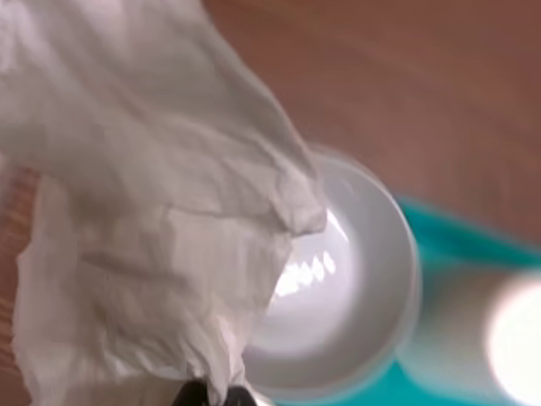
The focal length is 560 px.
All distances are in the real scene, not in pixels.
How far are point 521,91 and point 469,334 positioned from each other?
17.4cm

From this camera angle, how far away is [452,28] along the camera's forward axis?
352 mm

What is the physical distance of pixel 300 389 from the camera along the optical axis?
27.5 centimetres

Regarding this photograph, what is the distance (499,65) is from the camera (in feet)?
1.17

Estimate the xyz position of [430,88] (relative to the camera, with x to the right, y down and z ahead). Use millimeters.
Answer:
(95, -69, 345)

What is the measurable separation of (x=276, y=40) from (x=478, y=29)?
12.6 centimetres

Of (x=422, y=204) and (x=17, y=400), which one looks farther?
(x=422, y=204)

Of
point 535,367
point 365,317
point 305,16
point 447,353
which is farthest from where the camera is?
point 305,16

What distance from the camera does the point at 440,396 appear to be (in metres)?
0.32

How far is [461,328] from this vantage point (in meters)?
0.26

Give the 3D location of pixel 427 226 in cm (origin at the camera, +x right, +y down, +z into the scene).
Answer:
(8.7, 1.4, 32.4)

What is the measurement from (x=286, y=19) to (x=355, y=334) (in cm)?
18.5

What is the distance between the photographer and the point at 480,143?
1.139 ft

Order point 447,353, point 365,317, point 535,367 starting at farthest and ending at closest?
1. point 365,317
2. point 447,353
3. point 535,367

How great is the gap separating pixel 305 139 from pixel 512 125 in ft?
0.42

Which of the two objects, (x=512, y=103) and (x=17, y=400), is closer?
(x=17, y=400)

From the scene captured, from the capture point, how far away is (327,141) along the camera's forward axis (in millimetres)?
330

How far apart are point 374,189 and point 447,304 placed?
0.07 m

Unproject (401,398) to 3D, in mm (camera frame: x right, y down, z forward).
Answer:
(73, 110, 319)

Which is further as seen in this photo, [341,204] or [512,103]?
[512,103]

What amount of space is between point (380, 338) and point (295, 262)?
0.06m

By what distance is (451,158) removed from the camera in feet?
1.12

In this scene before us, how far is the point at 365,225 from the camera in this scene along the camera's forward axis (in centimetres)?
30.3
